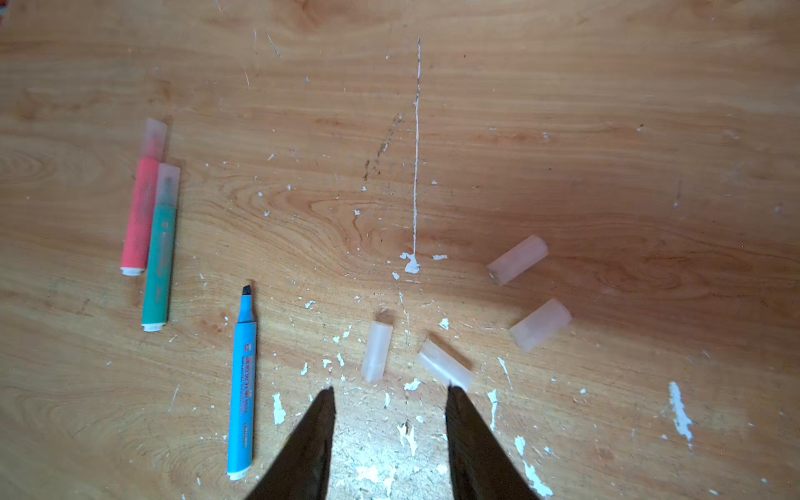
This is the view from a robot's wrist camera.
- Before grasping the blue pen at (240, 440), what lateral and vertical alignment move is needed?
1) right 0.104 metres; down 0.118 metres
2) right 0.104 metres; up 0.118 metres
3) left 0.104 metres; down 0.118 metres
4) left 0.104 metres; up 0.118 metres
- 3
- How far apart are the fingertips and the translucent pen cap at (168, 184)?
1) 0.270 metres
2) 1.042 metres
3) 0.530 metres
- 1
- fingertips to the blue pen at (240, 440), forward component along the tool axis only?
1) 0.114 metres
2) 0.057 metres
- 2
